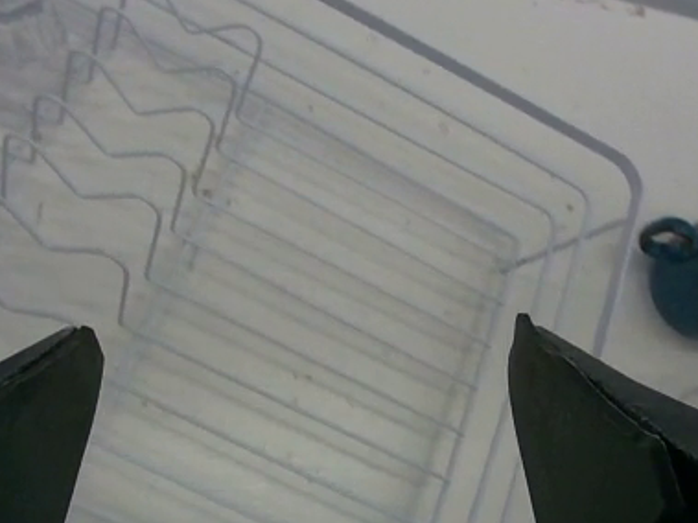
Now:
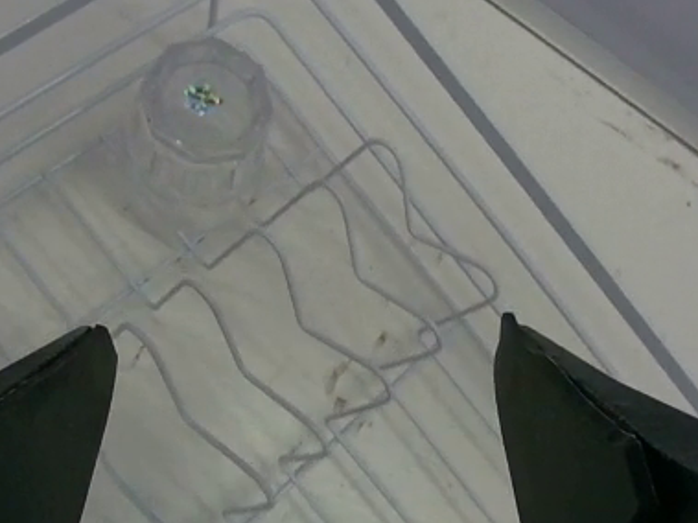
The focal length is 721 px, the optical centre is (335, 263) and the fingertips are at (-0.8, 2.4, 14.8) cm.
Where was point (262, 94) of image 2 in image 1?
out of view
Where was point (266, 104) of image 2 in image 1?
out of view
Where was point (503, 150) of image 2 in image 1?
out of view
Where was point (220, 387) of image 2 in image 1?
[68, 212]
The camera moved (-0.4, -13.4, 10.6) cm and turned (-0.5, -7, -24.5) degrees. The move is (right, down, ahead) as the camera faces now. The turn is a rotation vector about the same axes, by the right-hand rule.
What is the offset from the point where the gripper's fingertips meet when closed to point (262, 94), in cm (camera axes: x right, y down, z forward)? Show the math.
Match in image 1: out of view, so can't triangulate
Depth ≈ 26.7 cm
Right of the camera = (x − centre x) × depth ÷ focal length = (262 − 335) × 26.7 ÷ 721 = -2.7 cm
Down from the camera = (y − centre y) × depth ÷ focal length = (94 − 263) × 26.7 ÷ 721 = -6.3 cm
Offset = (right, down, depth) − fingertips = (-2.7, -6.3, 26.7) − (-0.8, 2.4, 14.8) = (-1.9, -8.7, 11.9) cm
Between the fingers? no
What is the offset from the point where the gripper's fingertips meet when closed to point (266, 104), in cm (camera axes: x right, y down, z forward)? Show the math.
Match in image 1: out of view, so can't triangulate
Depth ≈ 26.7 cm
Right of the camera = (x − centre x) × depth ÷ focal length = (266 − 335) × 26.7 ÷ 721 = -2.6 cm
Down from the camera = (y − centre y) × depth ÷ focal length = (104 − 263) × 26.7 ÷ 721 = -5.9 cm
Offset = (right, down, depth) − fingertips = (-2.6, -5.9, 26.7) − (-0.8, 2.4, 14.8) = (-1.8, -8.3, 11.9) cm
Between the fingers? no
